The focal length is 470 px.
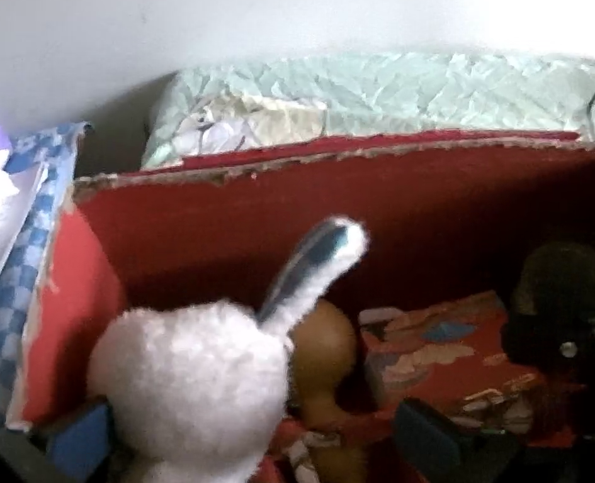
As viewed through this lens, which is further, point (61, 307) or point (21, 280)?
point (21, 280)

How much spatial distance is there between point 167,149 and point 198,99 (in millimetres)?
94

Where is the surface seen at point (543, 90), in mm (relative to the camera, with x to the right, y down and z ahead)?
(295, -186, 487)

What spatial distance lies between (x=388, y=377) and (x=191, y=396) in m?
0.11

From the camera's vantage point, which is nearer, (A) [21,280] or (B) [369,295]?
(B) [369,295]

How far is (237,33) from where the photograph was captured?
52.5 centimetres

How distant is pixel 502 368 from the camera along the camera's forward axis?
0.20 metres

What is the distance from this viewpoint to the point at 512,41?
540mm

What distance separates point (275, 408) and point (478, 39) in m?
0.56

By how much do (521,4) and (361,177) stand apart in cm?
49.1

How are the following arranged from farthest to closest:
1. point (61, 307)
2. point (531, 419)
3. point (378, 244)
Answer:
point (378, 244) > point (531, 419) > point (61, 307)

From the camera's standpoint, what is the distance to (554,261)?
23.8 cm

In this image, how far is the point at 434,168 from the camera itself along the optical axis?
7.79 inches

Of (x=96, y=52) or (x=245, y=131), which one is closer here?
(x=245, y=131)

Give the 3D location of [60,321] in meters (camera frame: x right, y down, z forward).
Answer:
(-0.086, 0.028, 0.153)

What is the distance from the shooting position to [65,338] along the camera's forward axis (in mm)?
155

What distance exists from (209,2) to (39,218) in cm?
31.1

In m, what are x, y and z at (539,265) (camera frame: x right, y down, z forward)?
(0.135, 0.011, 0.236)

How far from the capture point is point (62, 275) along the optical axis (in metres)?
0.16

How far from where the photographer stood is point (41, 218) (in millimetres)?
384

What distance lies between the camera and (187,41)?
527 millimetres

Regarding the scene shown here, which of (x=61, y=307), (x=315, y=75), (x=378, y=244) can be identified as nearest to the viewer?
(x=61, y=307)

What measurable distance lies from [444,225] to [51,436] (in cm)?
19.2
